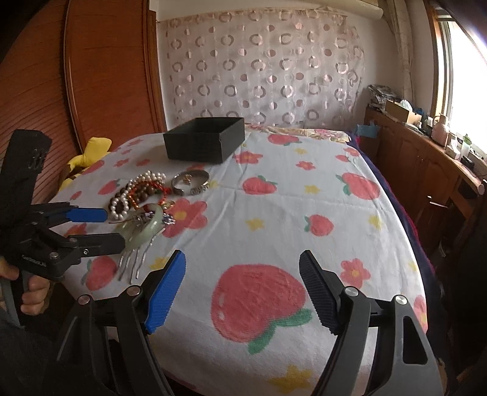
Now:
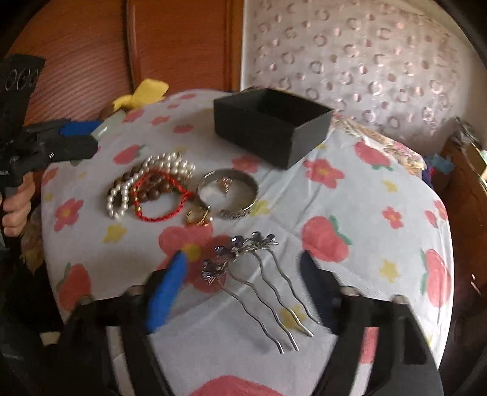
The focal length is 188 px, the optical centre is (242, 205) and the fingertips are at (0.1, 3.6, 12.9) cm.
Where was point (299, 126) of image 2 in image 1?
[222, 131]
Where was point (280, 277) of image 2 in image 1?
[238, 209]
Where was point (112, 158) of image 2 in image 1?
[96, 193]
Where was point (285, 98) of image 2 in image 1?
[212, 119]
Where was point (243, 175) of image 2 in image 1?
[197, 171]
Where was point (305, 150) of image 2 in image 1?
[232, 148]
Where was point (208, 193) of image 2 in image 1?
[179, 186]
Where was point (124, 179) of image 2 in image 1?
[117, 196]
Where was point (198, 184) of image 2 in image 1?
[171, 182]
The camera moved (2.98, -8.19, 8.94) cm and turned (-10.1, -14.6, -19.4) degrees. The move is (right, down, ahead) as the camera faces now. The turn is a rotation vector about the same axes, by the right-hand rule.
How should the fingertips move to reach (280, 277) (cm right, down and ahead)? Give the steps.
In image 1: (238, 209)
Lens distortion: small
With the camera's turn undone = (238, 209) rotated by (10.1, 14.6, 19.4) degrees = (291, 182)
Disparity in y = 182 - 277 = -95 px
Pixels from centre = 182 - 205 = -23 px
Depth = (focal length * move down - pixels from centre * move ahead) / disparity = (188 * (-8.19) - (-23) * 8.94) / (-95) = (-1539.72 - (-205.62)) / (-95) = -1334.1 / (-95) = 14.0 cm
Right of the camera: about 3.0 cm
Down from the camera: about 5.7 cm
From the fingertips = (right, down, depth) - fingertips = (3.0, 5.7, 14.0) - (0.1, 3.6, 12.9) = (2.9, 2.1, 1.1) cm
If I closed now, would that point be between the fingertips? no
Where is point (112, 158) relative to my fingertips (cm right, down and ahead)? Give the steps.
In image 1: (96, 193)
Lens distortion: too large to triangulate
Depth: about 23.0 cm
Right of the camera: about -20.0 cm
Down from the camera: about -7.3 cm
From the fingertips = (right, down, depth) - fingertips = (-20.0, -7.3, 23.0) - (0.1, 3.6, 12.9) = (-20.1, -10.9, 10.1) cm
If I closed now, would that point be between the fingertips? no
